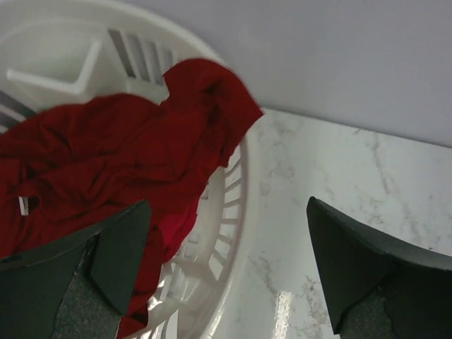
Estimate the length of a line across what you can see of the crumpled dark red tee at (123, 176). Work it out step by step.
True size: about 25.7 cm
Opposite edges: (24, 121), (196, 217)
Size in the image = sqrt((196 - 24)^2 + (217 - 121)^2) = 197 px
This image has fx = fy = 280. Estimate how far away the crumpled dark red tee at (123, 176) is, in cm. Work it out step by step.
Depth = focal length * true size / size in the image = 280 * 25.7 / 197 = 36.5 cm
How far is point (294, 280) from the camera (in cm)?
41.1
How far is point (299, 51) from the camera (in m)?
0.32
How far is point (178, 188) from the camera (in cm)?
37.4
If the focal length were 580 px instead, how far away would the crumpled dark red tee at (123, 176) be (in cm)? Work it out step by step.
Depth = focal length * true size / size in the image = 580 * 25.7 / 197 = 75.7 cm
